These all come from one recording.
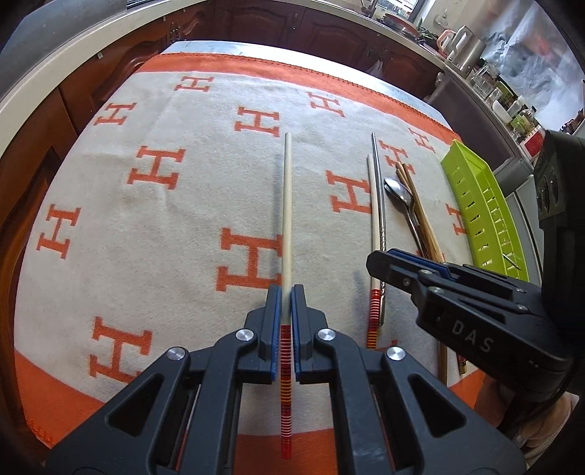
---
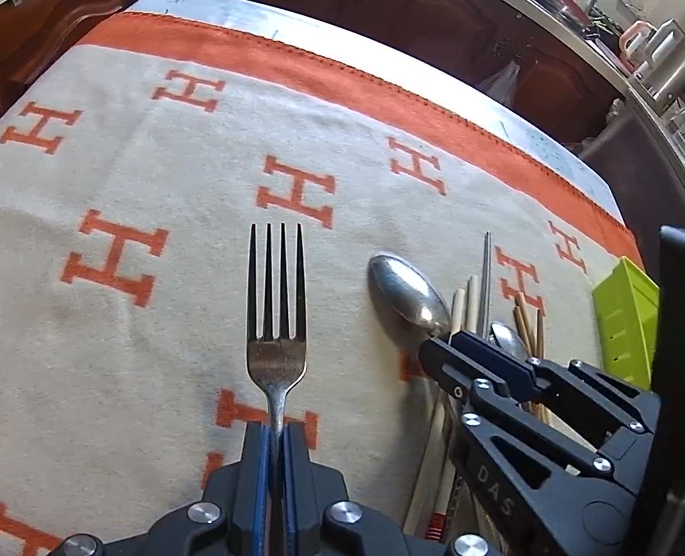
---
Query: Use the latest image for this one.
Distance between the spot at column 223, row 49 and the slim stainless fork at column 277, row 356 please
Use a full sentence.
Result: The real-world distance between the spot at column 223, row 49 and the slim stainless fork at column 277, row 356 is approximately 28.1 centimetres.
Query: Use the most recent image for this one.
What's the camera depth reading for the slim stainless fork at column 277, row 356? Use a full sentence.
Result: The slim stainless fork at column 277, row 356 lies at roughly 13.5 centimetres from the camera.
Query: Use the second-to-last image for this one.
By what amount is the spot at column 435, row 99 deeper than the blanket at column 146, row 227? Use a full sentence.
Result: The distance from the camera to the spot at column 435, row 99 minus the distance to the blanket at column 146, row 227 comes out to 65.7 centimetres.
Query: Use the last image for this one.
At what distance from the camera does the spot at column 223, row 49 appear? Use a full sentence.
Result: The distance from the camera to the spot at column 223, row 49 is 29.2 centimetres.
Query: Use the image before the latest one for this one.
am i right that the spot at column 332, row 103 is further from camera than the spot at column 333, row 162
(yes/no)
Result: Yes.
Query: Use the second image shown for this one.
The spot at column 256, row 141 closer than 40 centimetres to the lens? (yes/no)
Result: Yes.
